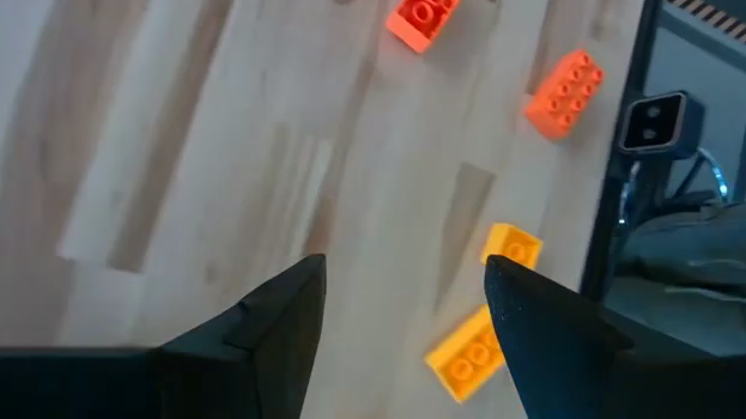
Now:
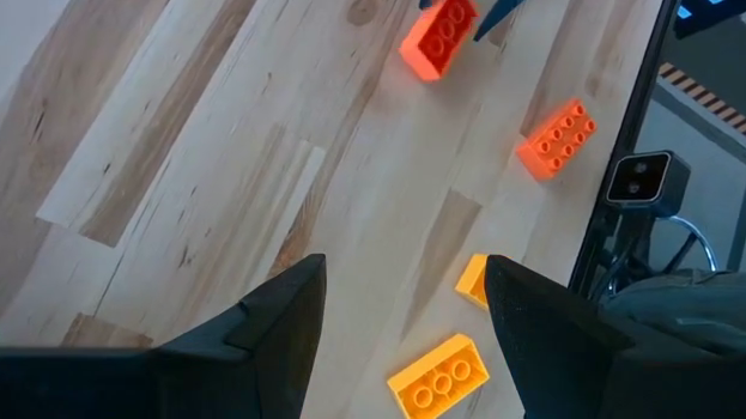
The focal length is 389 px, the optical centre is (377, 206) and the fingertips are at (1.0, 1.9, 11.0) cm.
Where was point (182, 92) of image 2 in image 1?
[178, 106]
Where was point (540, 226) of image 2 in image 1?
[556, 189]
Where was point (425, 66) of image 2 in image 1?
[414, 35]
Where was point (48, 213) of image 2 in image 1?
[70, 250]
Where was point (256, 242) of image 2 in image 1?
[277, 247]
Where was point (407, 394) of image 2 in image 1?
[446, 368]
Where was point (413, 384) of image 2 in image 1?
[451, 359]
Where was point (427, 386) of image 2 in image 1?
[464, 359]
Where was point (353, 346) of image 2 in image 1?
[388, 330]
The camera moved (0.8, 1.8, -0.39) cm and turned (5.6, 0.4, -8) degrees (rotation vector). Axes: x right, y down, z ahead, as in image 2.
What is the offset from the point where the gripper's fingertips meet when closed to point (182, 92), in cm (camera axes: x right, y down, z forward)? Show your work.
Same point in image 1: (178, 106)
Lens distortion: small
Without the rotation = (178, 106) rotated by (-5.6, -0.4, 8) degrees = (192, 119)
Disparity in y = 119 − 92 = 27 px
Pixels from centre = 119 − 206 = -87 px
Depth = (focal length × move down − pixels from centre × move ahead) ÷ disparity = (389 × 1.8 − (-87) × (-0.39)) ÷ 27 = (700.2 − 33.93) ÷ 27 = 666.27 ÷ 27 = 24.7 cm
Right of the camera = (x − centre x) × depth ÷ focal length = (182 − 377) × 24.7 ÷ 389 = -12.4 cm
Down from the camera = (y − centre y) × depth ÷ focal length = (92 − 206) × 24.7 ÷ 389 = -7.2 cm
From the fingertips = (right, down, depth) − fingertips = (-12.4, -7.2, 24.7) − (1.0, 1.9, 11.0) = (-13.4, -9.1, 13.7) cm
If I closed now, would that point be between the fingertips? no
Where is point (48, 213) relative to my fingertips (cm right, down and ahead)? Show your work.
Same point in image 1: (70, 250)
Lens distortion: small
Without the rotation = (70, 250) rotated by (-5.6, -0.4, 8) degrees = (56, 245)
Disparity in y = 245 − 213 = 32 px
Pixels from centre = 245 − 206 = 39 px
Depth = (focal length × move down − pixels from centre × move ahead) ÷ disparity = (389 × 1.8 − 39 × (-0.39)) ÷ 32 = (700.2 − (-15.21)) ÷ 32 = 715.41 ÷ 32 = 22.4 cm
Right of the camera ≈ -19.2 cm
Down from the camera ≈ 0.4 cm
From the fingertips = (right, down, depth) − fingertips = (-19.2, 0.4, 22.4) − (1.0, 1.9, 11.0) = (-20.2, -1.5, 11.4) cm
If I closed now, would that point be between the fingertips? no
